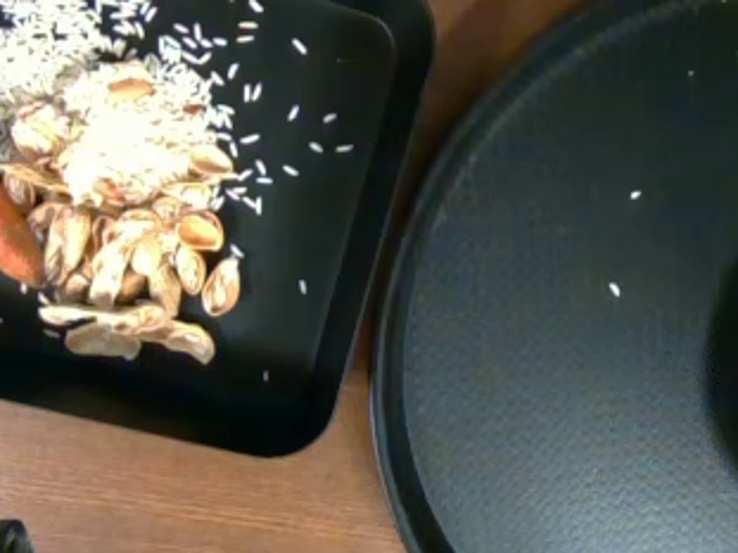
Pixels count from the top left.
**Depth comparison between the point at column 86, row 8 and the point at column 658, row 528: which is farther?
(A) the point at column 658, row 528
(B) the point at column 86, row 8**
(A)

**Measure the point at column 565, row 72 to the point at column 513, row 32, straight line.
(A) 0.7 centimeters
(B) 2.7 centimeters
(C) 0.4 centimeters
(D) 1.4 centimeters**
(B)

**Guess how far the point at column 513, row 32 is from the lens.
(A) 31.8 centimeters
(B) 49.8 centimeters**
(A)

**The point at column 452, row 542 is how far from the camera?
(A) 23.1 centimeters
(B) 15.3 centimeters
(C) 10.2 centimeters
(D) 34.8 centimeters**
(D)

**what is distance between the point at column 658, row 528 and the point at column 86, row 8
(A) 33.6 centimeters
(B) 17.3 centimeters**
(A)

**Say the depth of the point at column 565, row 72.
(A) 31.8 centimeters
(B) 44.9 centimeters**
(A)

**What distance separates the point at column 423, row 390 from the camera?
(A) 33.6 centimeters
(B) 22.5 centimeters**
(A)

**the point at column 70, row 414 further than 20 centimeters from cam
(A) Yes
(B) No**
(A)

